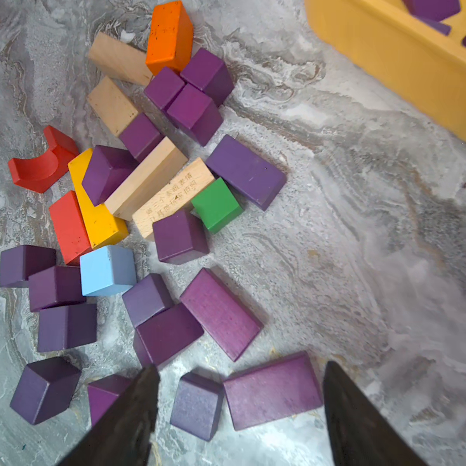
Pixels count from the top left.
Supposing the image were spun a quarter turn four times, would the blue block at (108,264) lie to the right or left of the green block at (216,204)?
left
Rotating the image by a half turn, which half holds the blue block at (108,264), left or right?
right
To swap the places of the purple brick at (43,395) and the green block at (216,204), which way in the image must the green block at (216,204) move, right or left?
left
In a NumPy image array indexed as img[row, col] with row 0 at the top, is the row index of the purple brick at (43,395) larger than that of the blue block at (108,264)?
yes
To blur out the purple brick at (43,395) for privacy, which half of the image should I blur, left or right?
left
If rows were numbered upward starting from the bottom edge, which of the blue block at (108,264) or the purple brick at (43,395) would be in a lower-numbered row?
the purple brick
